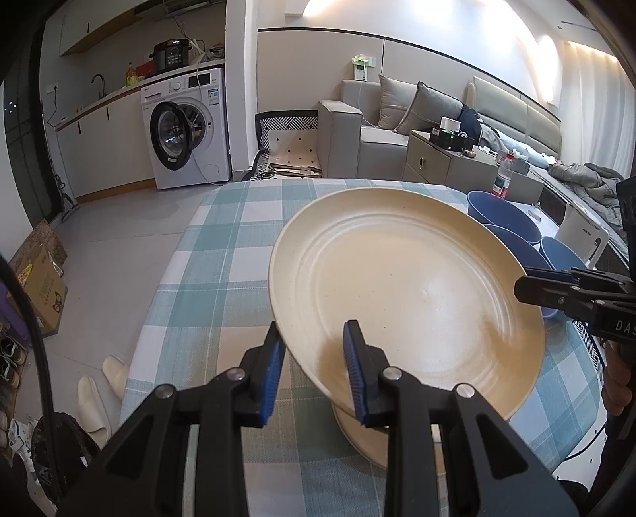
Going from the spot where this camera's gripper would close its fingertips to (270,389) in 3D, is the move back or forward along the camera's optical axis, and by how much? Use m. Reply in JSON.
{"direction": "back", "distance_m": 0.053}

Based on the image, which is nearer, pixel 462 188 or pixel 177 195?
pixel 462 188

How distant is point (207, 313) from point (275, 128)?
2027 millimetres

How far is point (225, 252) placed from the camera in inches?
14.20

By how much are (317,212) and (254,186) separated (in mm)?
417

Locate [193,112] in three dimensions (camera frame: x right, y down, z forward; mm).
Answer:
(-797, -985, 1217)

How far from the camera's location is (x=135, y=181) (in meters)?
1.56

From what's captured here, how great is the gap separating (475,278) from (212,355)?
26.8 cm

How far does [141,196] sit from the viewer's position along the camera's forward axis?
1.54 metres

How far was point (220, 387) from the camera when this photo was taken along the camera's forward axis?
2.67 inches

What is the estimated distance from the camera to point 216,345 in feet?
0.80

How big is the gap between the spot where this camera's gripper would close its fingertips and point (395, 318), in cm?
5.6

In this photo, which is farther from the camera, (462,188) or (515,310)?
(462,188)

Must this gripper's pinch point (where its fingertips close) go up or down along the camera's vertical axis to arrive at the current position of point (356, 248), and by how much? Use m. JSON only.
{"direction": "up", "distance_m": 0.046}

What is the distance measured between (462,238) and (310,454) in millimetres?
238

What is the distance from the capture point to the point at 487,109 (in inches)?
62.00

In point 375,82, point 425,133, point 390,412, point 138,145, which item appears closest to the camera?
point 390,412

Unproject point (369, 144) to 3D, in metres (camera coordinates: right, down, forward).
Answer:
(0.322, -0.716, 1.309)

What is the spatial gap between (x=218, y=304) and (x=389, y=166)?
56.13 inches

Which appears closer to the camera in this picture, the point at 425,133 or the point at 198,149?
the point at 425,133

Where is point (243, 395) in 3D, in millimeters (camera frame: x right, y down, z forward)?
(-24, 43, 70)

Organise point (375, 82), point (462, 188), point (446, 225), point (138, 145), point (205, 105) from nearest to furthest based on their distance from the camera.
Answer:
point (446, 225) < point (462, 188) < point (205, 105) < point (138, 145) < point (375, 82)

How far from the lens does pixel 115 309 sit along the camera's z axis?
77.6 centimetres

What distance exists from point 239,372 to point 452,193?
27.17 inches

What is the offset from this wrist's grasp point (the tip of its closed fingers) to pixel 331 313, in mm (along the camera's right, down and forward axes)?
(9, -5, 13)

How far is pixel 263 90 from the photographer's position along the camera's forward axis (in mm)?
1641

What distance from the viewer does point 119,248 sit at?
3.508 ft
